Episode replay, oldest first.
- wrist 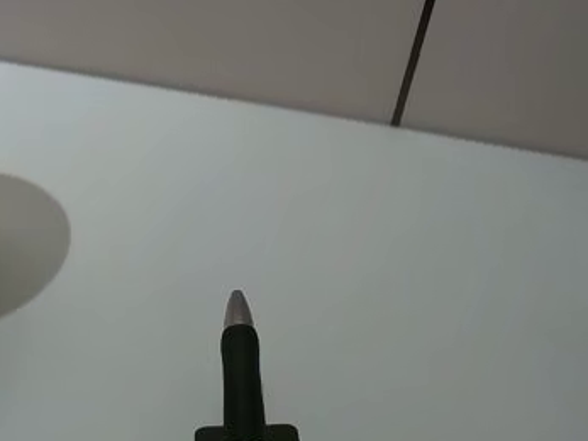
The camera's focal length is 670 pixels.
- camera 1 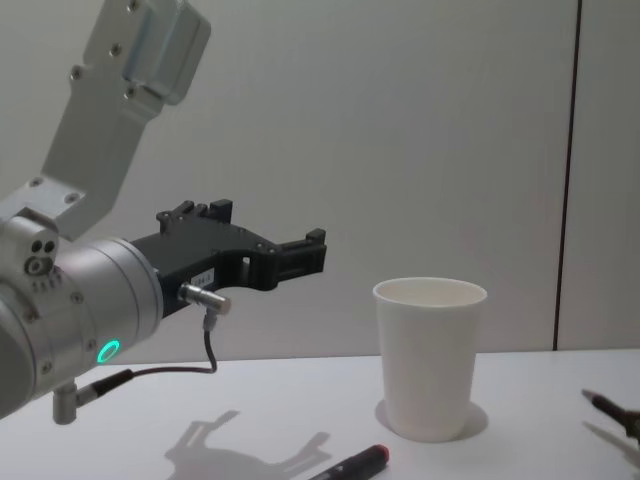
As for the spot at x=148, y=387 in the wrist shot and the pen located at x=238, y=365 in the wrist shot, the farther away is the spot at x=148, y=387 in the wrist shot.
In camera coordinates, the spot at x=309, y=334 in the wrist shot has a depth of 24.7 cm.
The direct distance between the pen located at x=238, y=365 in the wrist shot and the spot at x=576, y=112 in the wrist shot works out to 25.8 cm.
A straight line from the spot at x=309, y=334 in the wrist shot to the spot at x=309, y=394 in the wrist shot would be 2.6 cm long.
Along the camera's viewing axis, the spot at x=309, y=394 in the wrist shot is 22.8 cm out.
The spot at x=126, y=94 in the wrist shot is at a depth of 34.9 cm.
